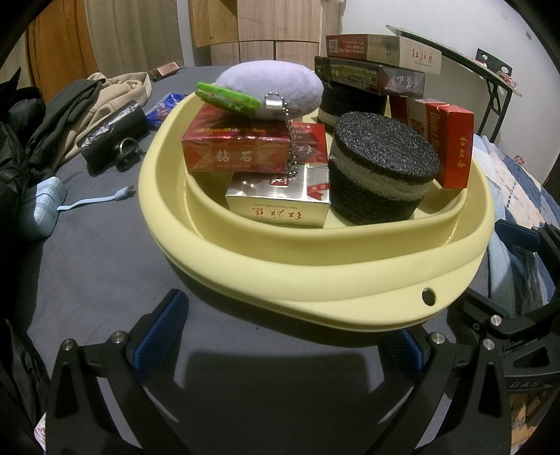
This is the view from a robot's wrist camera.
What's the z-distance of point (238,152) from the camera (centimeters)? Maybe 9.9 centimeters.
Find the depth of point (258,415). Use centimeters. 7.0 centimeters, roughly.
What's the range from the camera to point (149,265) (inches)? The depth is 4.3 inches.
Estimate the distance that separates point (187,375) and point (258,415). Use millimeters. My estimate is 39 millimeters.
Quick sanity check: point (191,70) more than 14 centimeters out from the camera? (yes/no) yes
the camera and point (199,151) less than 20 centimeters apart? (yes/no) yes
